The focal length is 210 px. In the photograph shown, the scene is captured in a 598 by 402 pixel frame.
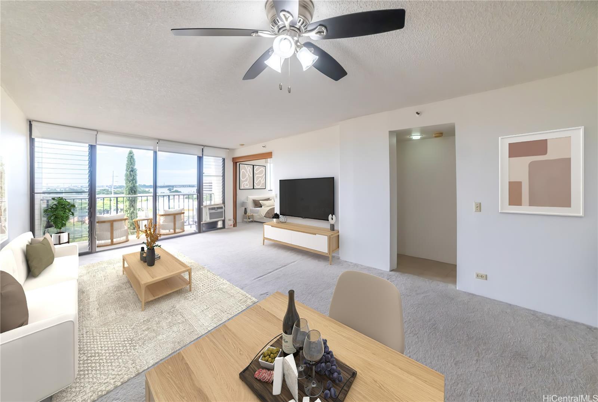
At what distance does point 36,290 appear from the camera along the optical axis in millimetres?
1905

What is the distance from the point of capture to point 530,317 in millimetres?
2127

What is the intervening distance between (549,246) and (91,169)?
7.07 metres

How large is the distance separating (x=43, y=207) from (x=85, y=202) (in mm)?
525

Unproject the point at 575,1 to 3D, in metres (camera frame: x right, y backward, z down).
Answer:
(1.68, -1.27, -1.21)

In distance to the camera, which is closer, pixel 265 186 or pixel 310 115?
pixel 310 115

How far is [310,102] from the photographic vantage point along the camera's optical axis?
278 cm

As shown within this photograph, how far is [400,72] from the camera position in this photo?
2.04 meters

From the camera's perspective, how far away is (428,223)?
3.75 metres

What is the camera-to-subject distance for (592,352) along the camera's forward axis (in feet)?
5.50

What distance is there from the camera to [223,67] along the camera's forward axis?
1.95m

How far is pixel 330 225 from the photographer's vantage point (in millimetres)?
3891

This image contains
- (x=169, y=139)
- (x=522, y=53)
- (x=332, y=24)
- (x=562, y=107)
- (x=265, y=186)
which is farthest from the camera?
(x=265, y=186)

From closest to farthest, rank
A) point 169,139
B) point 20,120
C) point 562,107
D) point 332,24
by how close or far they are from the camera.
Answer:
1. point 332,24
2. point 562,107
3. point 20,120
4. point 169,139

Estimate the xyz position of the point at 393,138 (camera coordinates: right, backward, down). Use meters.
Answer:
(1.47, -3.25, -0.97)

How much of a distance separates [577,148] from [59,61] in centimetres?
481

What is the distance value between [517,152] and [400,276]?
2.03 meters

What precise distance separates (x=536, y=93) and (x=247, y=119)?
11.9ft

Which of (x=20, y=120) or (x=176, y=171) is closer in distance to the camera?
(x=20, y=120)

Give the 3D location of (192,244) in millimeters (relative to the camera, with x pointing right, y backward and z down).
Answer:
(-2440, -4773, 1004)

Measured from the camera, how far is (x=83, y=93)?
242 cm

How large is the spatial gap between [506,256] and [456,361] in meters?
1.52

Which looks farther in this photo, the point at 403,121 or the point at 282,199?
the point at 282,199
